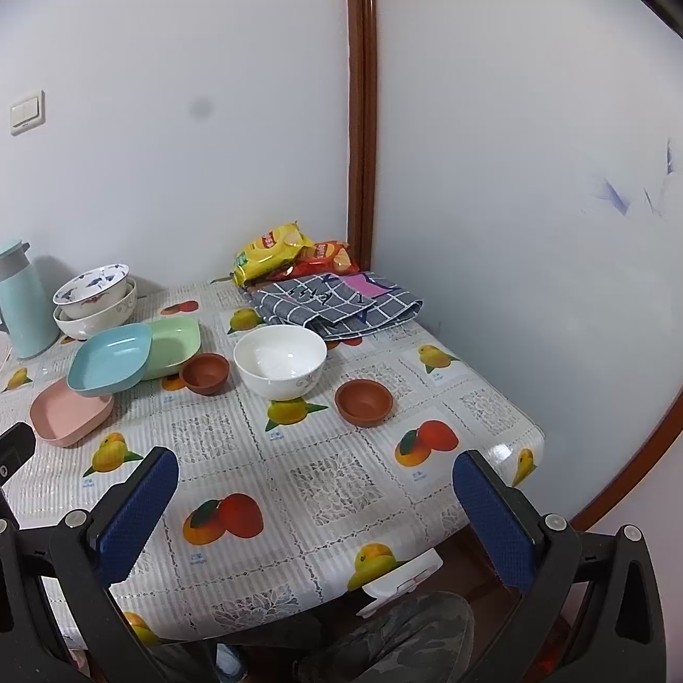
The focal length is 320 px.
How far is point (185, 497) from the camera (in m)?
0.303
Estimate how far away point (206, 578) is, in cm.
23.6
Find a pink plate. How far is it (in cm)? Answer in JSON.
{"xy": [62, 416], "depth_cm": 37.4}
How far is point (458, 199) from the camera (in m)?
0.534
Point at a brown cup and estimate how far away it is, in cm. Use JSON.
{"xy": [363, 402], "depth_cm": 41.3}
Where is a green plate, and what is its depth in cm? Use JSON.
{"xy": [176, 338], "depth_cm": 53.9}
